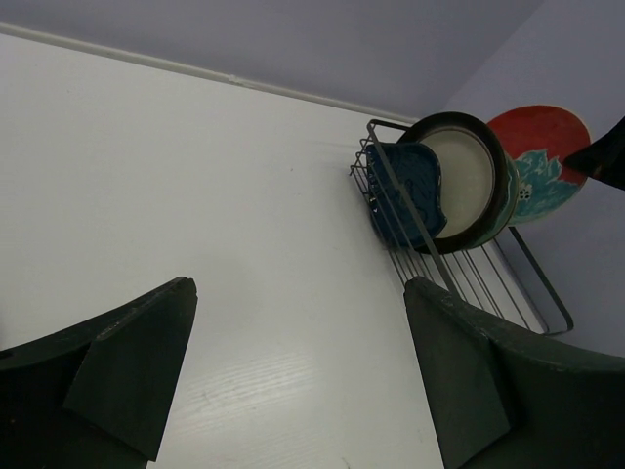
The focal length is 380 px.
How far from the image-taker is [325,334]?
0.49 meters

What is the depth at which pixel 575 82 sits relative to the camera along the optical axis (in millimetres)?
742

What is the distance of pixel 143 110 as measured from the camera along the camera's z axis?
0.54m

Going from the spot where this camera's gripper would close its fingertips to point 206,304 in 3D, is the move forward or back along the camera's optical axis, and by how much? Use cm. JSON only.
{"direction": "forward", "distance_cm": 28.2}

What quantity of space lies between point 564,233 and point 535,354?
0.83 meters

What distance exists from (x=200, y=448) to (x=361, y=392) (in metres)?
0.20

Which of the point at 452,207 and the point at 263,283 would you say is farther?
the point at 452,207

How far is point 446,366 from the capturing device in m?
0.11

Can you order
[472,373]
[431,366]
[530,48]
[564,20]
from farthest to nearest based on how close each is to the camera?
[530,48]
[564,20]
[431,366]
[472,373]

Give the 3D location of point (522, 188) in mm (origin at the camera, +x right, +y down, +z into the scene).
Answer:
(336, -84, 613)

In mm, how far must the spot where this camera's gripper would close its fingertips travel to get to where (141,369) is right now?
65

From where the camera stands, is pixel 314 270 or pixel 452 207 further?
pixel 452 207

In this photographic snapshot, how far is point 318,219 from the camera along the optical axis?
60.0 cm

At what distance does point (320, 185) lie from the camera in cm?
64.8

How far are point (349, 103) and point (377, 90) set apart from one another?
72 millimetres

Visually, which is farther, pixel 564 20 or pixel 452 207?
pixel 564 20

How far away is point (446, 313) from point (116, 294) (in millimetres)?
373

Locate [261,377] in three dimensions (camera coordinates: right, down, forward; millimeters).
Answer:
(-59, 150, 415)

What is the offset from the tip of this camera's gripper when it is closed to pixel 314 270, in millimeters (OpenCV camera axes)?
(5, 26, 387)

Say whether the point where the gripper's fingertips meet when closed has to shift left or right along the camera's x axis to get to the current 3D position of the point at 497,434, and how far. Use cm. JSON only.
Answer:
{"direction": "right", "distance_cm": 4.3}

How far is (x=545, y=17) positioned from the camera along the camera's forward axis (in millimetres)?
783

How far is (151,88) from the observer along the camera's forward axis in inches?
22.79

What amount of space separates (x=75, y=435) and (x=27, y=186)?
0.43 metres

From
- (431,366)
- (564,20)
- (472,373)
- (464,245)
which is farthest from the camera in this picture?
(564,20)

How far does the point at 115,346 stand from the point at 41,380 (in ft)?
0.08

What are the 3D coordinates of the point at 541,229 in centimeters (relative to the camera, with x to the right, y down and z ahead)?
(47.8, -2.3, 80.0)

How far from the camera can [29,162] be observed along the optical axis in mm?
419
